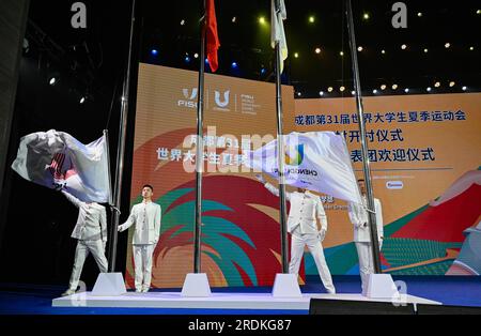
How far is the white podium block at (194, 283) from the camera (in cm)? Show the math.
Endpoints: (180, 292), (211, 292)
Actual size ≈ 33.1 cm
Apparent size = 211 - 180 = 31 px
Focal length ≈ 360 px
Depth = focal length × actual size / apparent size = 360 × 33.1 / 31 = 384.4 cm
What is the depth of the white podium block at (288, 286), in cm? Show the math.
Endpoints: (271, 292), (301, 293)
Actual size ≈ 32.2 cm
Apparent size = √((301 - 271)² + (293 - 292)²) = 30 px
Depth = focal length × actual size / apparent size = 360 × 32.2 / 30 = 386.4 cm
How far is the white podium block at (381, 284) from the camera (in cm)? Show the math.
Endpoints: (363, 292), (398, 292)
Actual size ≈ 37.0 cm
Apparent size = 398 - 363 = 35 px
Depth = focal length × actual size / apparent size = 360 × 37.0 / 35 = 380.6 cm
